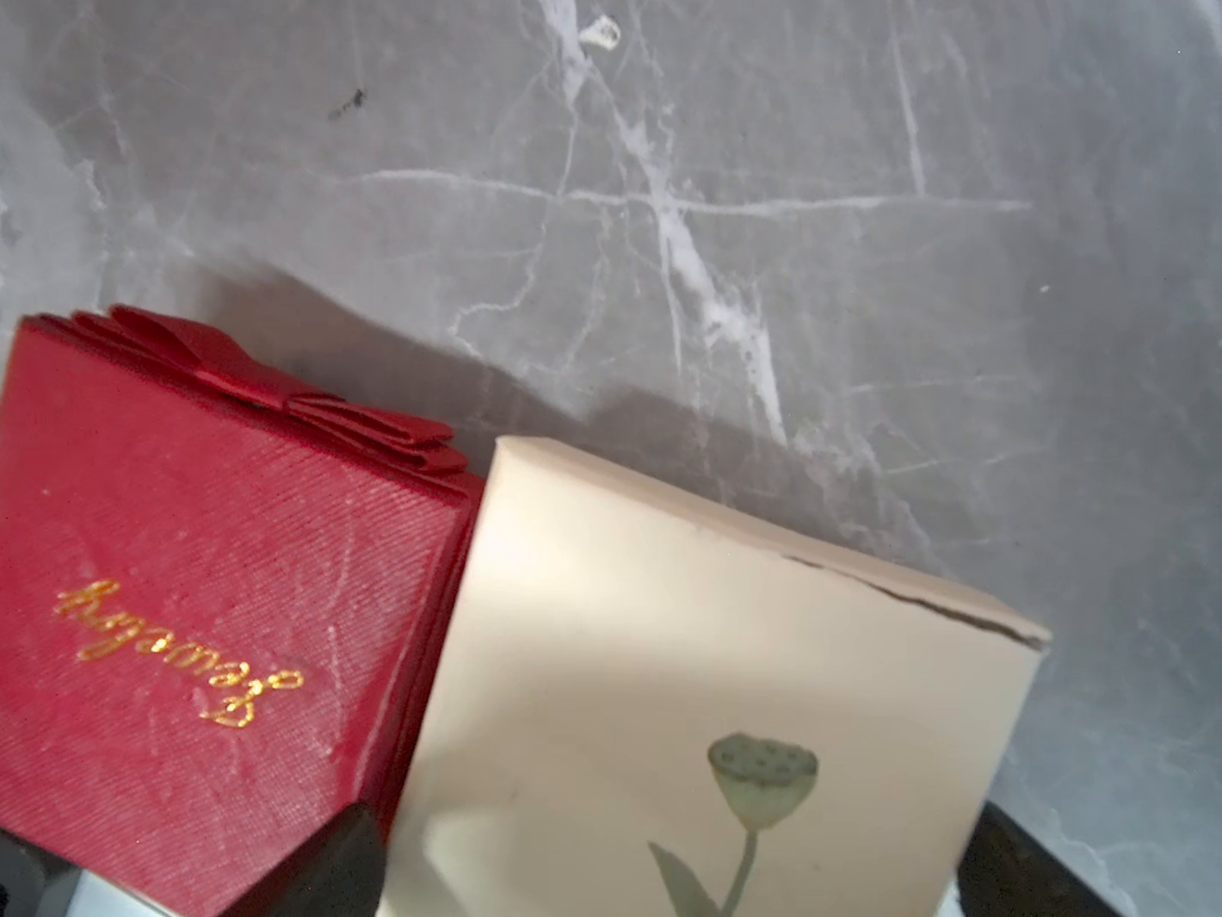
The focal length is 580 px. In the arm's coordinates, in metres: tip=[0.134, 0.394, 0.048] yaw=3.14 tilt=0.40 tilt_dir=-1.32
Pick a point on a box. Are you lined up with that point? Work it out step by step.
Box: at (218, 540)
Going straight down, the gripper lands at: (688, 734)
Gap right in the image ≈ -0.075 m
Gap up in the image ≈ 0.044 m
Image right, in the arm's axes = (cos(yaw), sin(yaw)) = (cos(3.14), sin(3.14)) = (-1.000, 0.002)
Image up, in the arm's axes = (-sin(yaw), cos(yaw)) = (-0.002, -1.000)
Move = gap right × image right + gap up × image up = -0.075 × (-1.000, 0.002) + 0.044 × (-0.002, -1.000) = (0.075, -0.044) m
New position = tip + move = (0.134, 0.394) + (0.075, -0.044) = (0.209, 0.350) m
Length of the move = √(0.075² + (-0.044)²) = 0.087 m
Lined up (within 0.02 m)? 0.087 ≥ 0.02, so no
